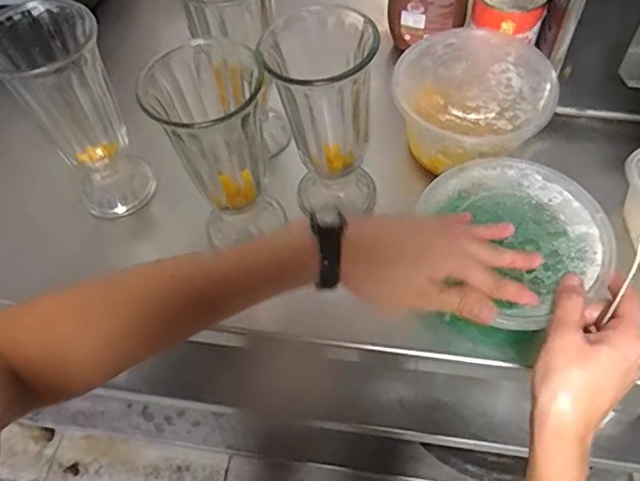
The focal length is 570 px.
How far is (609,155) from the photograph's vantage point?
60.2 cm

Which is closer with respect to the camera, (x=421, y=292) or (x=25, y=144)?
(x=421, y=292)

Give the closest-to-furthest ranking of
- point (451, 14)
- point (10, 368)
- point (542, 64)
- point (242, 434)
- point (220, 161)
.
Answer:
1. point (10, 368)
2. point (220, 161)
3. point (542, 64)
4. point (451, 14)
5. point (242, 434)

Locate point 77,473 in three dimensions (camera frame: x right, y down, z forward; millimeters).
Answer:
(-546, 526, 1314)

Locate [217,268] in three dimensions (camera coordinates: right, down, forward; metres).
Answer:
(-0.062, 0.017, 0.347)

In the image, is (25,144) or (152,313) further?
(25,144)

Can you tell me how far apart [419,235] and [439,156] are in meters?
0.182

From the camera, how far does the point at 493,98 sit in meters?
0.502

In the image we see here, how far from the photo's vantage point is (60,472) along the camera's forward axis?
134.1 cm

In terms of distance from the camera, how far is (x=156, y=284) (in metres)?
0.341

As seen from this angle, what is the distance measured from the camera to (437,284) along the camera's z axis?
0.360 meters

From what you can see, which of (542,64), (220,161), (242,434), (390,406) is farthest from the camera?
(242,434)

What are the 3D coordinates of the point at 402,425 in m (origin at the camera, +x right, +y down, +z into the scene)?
(0.121, 0.271, 0.836)

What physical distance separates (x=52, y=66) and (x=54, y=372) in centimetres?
21.7

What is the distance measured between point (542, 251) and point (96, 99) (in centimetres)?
37.1

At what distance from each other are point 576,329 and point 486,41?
0.309 meters

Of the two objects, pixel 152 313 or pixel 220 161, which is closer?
pixel 152 313

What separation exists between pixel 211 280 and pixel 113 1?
61.7 cm

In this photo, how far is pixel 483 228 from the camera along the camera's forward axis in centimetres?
42.4

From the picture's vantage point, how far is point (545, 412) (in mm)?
351

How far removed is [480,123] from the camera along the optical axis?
494mm

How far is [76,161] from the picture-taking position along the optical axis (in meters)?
0.515

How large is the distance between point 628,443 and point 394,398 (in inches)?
13.02
